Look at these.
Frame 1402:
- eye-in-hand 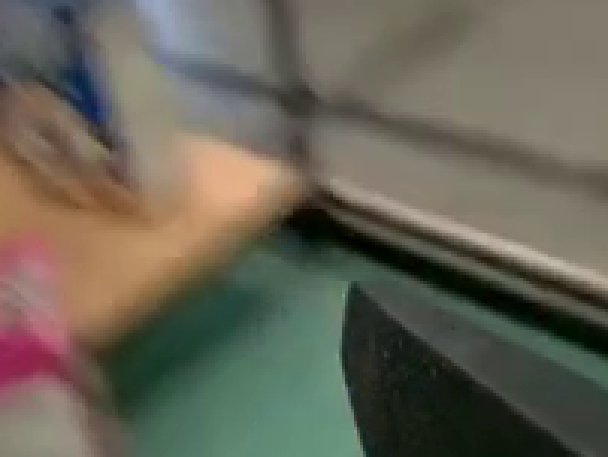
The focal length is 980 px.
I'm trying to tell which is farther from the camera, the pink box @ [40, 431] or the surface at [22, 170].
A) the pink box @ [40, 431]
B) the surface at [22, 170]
B) the surface at [22, 170]
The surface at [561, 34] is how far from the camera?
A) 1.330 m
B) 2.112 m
B) 2.112 m
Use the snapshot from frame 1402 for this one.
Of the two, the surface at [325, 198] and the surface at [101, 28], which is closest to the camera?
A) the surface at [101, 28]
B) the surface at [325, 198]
A) the surface at [101, 28]
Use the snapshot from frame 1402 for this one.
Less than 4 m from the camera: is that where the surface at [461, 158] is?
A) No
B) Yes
B) Yes
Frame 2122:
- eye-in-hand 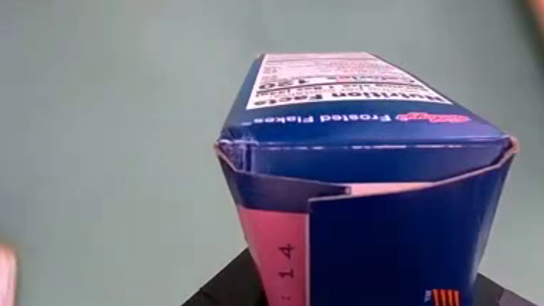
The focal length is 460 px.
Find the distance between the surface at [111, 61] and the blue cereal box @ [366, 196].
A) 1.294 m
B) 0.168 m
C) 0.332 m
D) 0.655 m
C) 0.332 m
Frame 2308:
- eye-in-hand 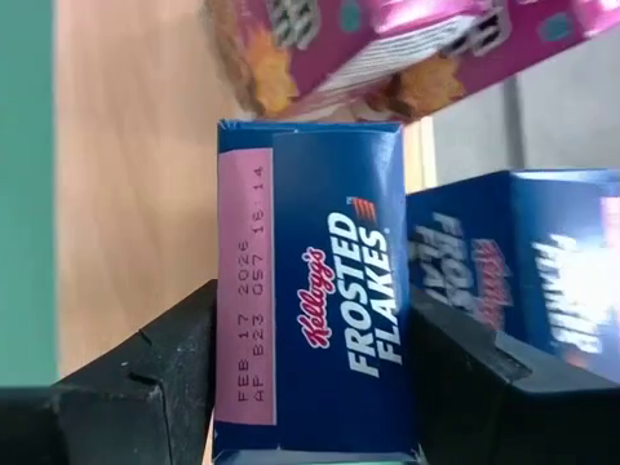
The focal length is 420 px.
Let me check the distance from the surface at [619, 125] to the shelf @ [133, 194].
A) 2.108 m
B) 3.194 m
A) 2.108 m
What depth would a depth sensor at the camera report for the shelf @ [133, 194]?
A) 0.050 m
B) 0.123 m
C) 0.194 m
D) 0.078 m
C) 0.194 m
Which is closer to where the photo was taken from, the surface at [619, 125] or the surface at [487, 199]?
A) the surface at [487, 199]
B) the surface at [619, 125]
A) the surface at [487, 199]
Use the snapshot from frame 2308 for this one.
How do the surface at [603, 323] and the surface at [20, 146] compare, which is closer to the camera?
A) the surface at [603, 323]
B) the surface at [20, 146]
A) the surface at [603, 323]
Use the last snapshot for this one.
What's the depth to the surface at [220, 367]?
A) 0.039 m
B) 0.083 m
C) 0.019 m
B) 0.083 m
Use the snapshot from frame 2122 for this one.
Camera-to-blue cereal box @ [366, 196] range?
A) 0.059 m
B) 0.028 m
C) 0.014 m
A) 0.059 m
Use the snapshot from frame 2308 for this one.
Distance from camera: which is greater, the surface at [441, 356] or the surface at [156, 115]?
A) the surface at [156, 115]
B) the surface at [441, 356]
A) the surface at [156, 115]
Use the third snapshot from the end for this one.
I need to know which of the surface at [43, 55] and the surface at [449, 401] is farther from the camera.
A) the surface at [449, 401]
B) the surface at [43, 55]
B) the surface at [43, 55]
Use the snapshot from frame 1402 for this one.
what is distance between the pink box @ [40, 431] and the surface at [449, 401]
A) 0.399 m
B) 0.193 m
B) 0.193 m
